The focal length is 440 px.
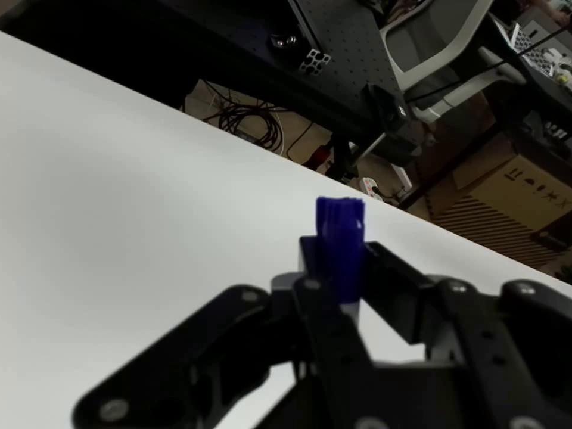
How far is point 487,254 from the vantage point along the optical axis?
24.63 inches

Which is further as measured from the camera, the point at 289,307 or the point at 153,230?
the point at 153,230

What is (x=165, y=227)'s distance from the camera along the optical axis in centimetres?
33.9

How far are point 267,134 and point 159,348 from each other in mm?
1536

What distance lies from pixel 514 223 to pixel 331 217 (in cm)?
236.5

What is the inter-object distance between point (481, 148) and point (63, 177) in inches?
82.27

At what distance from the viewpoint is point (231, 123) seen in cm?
153.3

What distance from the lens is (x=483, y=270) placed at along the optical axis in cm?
59.0

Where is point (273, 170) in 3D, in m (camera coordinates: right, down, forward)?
(-0.013, -0.047, 0.465)

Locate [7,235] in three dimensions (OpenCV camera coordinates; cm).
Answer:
(-17.5, 1.3, 26.7)

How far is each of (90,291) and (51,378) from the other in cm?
5.8

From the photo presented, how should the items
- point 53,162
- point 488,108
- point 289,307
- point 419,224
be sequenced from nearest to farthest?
point 289,307
point 53,162
point 419,224
point 488,108

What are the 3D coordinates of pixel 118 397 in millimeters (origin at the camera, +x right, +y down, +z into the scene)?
(-32, 35, 83)

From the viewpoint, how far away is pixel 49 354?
9.47 inches

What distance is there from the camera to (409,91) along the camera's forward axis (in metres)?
1.85

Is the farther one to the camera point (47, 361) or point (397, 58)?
point (397, 58)

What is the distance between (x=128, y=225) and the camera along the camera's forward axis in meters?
0.32

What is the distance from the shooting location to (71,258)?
0.28 metres

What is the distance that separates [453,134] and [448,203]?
340mm

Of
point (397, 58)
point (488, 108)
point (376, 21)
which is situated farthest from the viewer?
point (488, 108)

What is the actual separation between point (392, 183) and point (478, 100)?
0.55 meters

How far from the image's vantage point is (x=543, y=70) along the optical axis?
182.1 cm

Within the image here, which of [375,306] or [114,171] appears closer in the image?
[375,306]
